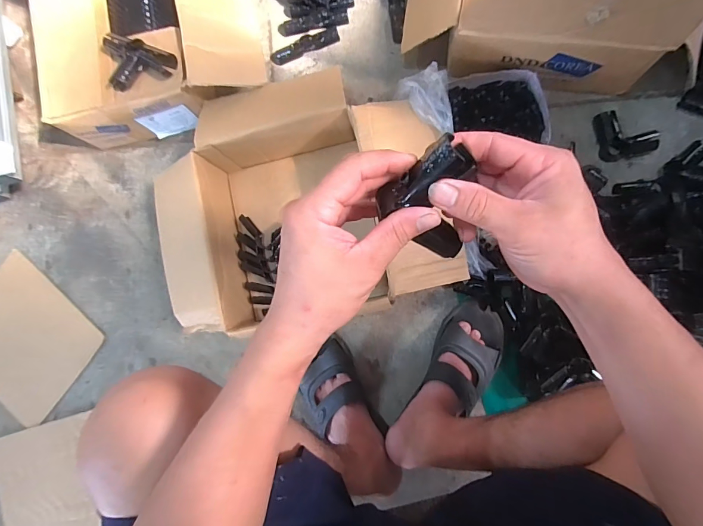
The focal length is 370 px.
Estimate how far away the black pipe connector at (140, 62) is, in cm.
66.1
